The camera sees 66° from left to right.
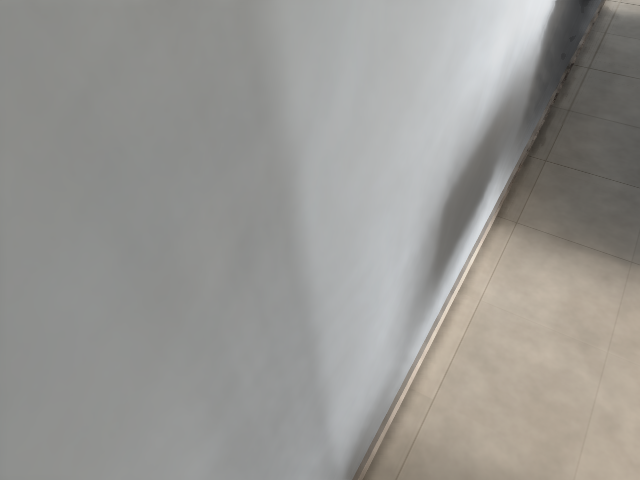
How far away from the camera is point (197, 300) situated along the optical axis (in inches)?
15.56

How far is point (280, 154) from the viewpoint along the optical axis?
0.424 metres

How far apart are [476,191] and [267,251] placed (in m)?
1.151

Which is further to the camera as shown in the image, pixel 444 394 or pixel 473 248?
pixel 473 248

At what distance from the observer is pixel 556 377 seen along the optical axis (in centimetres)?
166.8

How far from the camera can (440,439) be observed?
1.563 metres

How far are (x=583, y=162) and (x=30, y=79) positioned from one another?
2539 mm

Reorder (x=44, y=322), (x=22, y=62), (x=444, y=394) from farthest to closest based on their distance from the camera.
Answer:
(x=444, y=394) > (x=44, y=322) > (x=22, y=62)

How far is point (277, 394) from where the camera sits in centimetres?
63.2

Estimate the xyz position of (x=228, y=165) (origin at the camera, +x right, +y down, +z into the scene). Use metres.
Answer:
(-0.067, -0.055, 0.366)

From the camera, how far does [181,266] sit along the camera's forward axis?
1.184 feet

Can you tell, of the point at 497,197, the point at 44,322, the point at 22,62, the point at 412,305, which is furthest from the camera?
the point at 497,197

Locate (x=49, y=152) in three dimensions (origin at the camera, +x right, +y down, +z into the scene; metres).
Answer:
(-0.130, -0.042, 0.238)

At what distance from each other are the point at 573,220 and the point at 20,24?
7.387 ft

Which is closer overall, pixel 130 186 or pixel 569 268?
pixel 130 186

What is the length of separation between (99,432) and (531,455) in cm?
150.7

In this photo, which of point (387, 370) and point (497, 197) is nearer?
point (387, 370)

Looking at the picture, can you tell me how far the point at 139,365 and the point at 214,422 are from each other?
17.2 centimetres

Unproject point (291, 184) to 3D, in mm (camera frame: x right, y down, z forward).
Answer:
(-26, -52, 461)

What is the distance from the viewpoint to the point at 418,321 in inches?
56.02

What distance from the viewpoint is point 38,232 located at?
0.249 m

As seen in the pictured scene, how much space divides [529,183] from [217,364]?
2.126 m

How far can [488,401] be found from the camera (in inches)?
64.20
